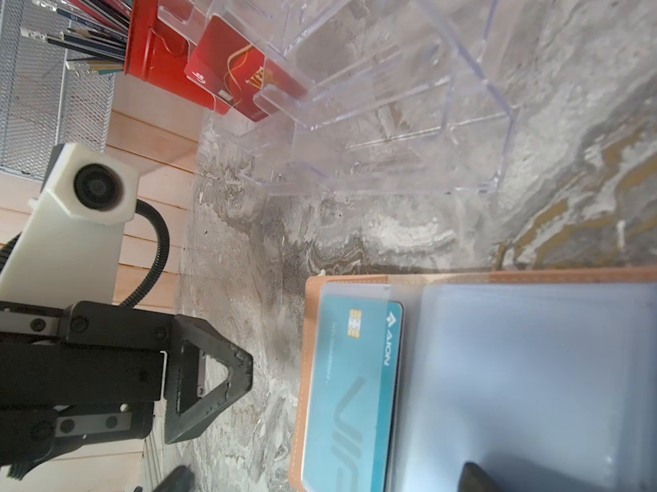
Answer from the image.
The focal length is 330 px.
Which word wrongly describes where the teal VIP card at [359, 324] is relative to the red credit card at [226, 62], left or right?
left
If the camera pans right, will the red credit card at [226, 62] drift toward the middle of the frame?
no
